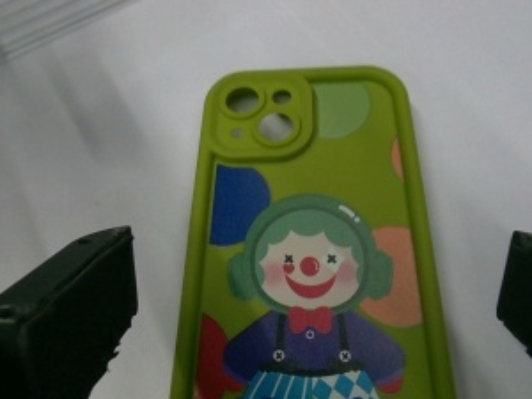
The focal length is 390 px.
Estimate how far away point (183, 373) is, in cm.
10.7
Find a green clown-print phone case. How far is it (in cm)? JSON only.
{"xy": [312, 348], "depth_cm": 10.7}
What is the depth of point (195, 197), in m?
0.13
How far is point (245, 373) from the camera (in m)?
0.11
